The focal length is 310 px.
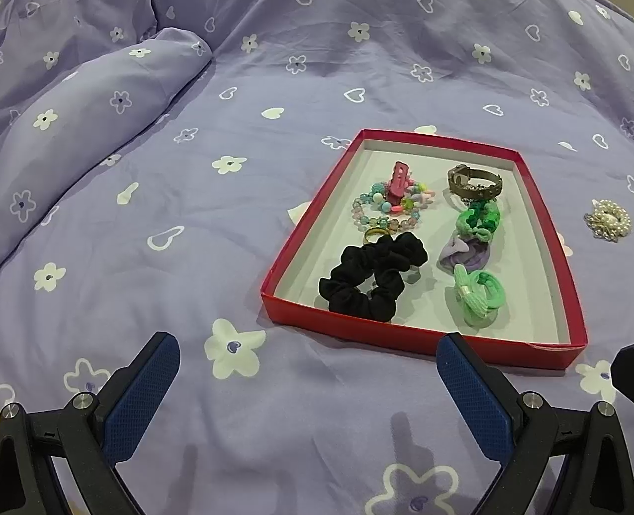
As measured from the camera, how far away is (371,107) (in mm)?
448

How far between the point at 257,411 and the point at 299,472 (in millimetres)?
43

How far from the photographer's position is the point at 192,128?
449 mm

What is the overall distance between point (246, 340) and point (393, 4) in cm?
59.7

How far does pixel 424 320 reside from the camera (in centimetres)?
19.1

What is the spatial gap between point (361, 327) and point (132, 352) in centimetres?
16.1

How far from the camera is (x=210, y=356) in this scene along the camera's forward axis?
17.8 cm

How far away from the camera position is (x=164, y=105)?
0.50 metres

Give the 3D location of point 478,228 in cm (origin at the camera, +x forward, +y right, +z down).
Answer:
(21.0, 12.2, -2.1)

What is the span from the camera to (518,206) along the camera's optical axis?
10.71 inches

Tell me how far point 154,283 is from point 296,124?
31.4 cm

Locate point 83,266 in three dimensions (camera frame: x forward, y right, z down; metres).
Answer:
(0.243, -0.233, 0.011)

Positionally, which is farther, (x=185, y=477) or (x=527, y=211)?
(x=527, y=211)

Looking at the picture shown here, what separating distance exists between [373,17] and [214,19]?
14.22 inches

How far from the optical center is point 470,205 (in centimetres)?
27.3

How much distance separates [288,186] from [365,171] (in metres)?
0.09

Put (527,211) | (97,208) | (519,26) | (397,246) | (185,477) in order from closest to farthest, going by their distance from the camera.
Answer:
(185,477), (397,246), (527,211), (97,208), (519,26)

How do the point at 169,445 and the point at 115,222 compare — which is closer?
the point at 169,445

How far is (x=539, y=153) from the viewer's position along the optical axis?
1.114 feet

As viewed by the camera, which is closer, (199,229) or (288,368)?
(288,368)

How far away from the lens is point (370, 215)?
0.28 metres

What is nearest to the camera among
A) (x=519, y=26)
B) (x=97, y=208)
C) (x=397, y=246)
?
(x=397, y=246)

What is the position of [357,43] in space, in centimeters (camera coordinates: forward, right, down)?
(46.6, 7.8, -39.2)
